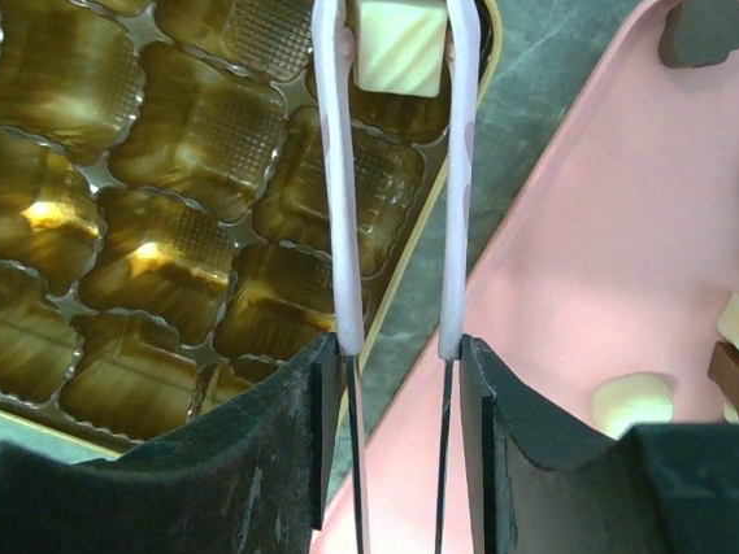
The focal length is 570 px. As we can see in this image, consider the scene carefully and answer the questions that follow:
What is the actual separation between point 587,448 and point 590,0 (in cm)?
17.8

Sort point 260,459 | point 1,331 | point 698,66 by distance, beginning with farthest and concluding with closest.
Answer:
point 1,331 > point 698,66 > point 260,459

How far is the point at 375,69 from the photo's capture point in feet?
0.525

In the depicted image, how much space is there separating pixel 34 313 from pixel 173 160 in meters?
0.089

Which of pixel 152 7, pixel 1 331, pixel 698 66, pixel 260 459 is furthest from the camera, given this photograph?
pixel 1 331

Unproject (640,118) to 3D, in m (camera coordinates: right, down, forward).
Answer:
(0.100, -0.059, 0.199)

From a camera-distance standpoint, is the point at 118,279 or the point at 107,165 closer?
the point at 107,165

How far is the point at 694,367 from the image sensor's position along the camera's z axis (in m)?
0.222

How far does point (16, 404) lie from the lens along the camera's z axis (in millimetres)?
197

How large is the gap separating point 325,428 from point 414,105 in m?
0.105

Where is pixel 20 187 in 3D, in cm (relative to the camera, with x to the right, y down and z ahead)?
(-11.9, -3.1, 20.4)

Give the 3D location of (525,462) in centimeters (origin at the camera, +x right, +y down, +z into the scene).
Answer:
(1.8, 2.2, 6.4)

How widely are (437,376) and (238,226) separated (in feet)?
0.328

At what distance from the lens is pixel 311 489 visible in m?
0.110

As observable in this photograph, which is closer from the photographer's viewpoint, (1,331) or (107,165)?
(107,165)

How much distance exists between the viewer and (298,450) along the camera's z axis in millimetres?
100

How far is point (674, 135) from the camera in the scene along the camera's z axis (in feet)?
0.653

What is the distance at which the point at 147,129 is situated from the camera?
0.184 metres

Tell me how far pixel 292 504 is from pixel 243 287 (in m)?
0.132

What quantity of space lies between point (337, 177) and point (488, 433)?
2.99 inches

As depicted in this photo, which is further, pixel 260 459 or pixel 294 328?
pixel 294 328

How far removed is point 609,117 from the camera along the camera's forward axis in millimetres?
200

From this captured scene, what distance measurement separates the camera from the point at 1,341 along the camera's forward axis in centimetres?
21.6
